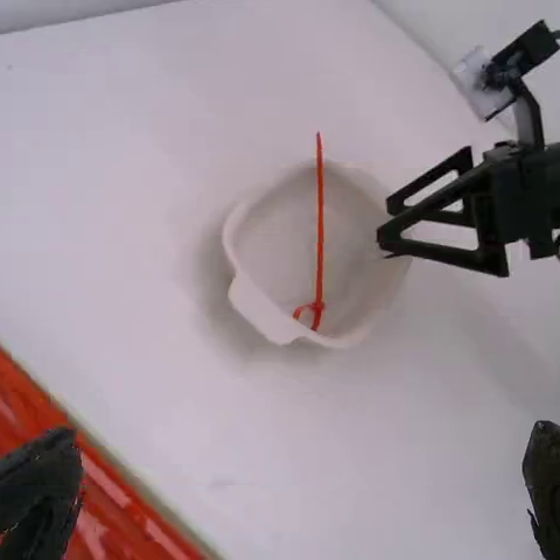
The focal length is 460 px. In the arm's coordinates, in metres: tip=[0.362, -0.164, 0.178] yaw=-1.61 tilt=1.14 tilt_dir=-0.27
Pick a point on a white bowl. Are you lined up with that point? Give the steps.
White bowl: pixel (270, 236)
Where the gripper would land if it went straight down: (140, 549)
Error right in the image: about 0.065 m
Error up in the image: about 0.249 m
Image right, in the arm's axes = (cos(yaw), sin(yaw)) = (cos(-1.61), sin(-1.61)) = (-0.039, -0.999)
Image up, in the arm's axes = (-sin(yaw), cos(yaw)) = (0.999, -0.039)
Move = error right * image right + error up * image up = 0.065 * (-0.039, -0.999) + 0.249 * (0.999, -0.039) = (0.246, -0.075) m
Target = tip + move = (0.362, -0.164) + (0.246, -0.075) = (0.608, -0.239) m
Distance to move = sqrt(0.246^2 + (-0.075)^2) = 0.257 m
Lined up (within 0.02 m)? 0.257 >= 0.02, so no
